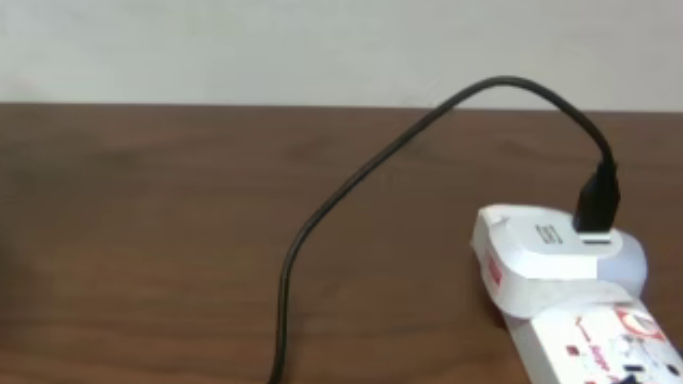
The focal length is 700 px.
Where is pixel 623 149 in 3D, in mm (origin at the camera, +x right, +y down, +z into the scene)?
(211, -31, 574)

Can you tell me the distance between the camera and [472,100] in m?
0.626

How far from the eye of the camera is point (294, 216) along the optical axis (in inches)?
17.97

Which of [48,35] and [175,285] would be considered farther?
[48,35]

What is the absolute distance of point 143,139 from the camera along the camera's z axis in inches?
21.32

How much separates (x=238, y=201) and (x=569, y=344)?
23.2 cm

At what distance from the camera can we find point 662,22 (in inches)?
23.47

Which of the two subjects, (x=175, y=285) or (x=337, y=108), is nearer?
(x=175, y=285)

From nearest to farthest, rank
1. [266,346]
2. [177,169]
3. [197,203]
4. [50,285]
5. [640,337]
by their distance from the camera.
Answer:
[640,337], [266,346], [50,285], [197,203], [177,169]

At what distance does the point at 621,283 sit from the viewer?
1.093ft

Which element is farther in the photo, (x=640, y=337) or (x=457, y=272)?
(x=457, y=272)

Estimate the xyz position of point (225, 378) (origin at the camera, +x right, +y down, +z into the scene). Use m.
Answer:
(-0.056, 0.089, 0.325)

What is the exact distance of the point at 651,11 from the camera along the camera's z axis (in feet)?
1.941

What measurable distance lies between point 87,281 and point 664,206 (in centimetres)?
37.6

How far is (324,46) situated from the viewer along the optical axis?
58.2 cm

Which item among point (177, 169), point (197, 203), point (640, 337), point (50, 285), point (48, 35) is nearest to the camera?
point (640, 337)

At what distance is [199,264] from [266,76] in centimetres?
23.5

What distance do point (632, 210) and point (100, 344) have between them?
0.350m

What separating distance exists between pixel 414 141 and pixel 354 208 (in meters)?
0.118

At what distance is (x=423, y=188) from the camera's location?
49.9 centimetres

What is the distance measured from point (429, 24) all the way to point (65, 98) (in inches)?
12.35

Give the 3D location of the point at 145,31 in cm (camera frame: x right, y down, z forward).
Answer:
(-16.3, -13.3, 56.4)

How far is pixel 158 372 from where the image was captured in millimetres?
325
